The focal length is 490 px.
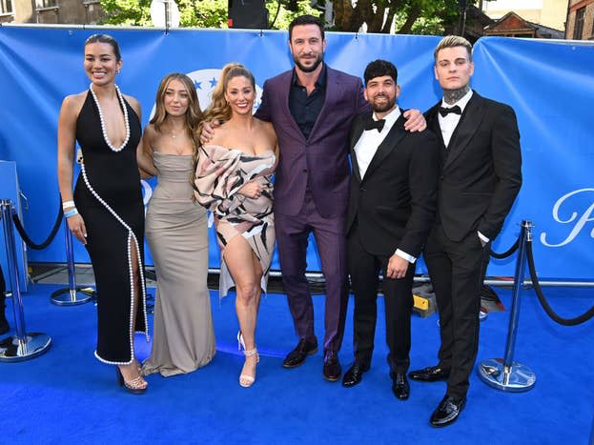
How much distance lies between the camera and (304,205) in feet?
10.3

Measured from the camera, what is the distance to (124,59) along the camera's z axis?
15.6 feet

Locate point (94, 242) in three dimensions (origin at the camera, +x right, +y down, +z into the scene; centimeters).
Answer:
(-118, 12, 289)

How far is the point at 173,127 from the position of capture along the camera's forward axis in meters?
3.17

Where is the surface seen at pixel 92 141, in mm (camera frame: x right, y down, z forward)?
(-1143, -454, 2783)

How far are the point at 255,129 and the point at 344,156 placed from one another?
601 mm

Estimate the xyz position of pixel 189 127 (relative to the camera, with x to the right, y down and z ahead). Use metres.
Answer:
(-0.69, -0.61, 3.17)

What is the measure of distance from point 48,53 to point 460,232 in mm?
4183

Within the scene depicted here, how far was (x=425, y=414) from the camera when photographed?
295cm

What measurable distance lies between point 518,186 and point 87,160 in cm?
235

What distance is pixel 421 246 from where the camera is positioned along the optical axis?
281cm

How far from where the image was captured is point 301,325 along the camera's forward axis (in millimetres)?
3545

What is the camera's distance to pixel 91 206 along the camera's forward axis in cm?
284

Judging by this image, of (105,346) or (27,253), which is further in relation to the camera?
(27,253)

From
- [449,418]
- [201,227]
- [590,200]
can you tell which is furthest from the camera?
[590,200]

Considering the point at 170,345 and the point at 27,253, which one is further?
the point at 27,253

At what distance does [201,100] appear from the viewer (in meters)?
4.77

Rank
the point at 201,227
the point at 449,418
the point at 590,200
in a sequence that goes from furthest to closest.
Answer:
the point at 590,200 → the point at 201,227 → the point at 449,418

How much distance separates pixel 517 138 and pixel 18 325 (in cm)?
360

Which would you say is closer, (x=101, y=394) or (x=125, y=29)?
(x=101, y=394)

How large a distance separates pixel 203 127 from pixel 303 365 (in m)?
1.78

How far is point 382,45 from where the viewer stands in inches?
181

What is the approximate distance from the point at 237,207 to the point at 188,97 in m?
0.75
